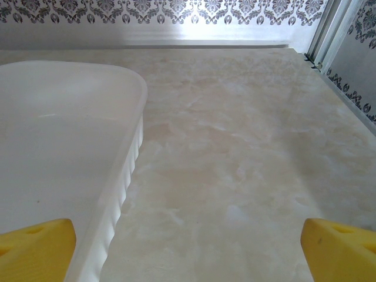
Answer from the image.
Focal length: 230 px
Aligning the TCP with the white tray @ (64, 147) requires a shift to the left.
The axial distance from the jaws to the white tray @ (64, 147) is 14.0 centimetres.
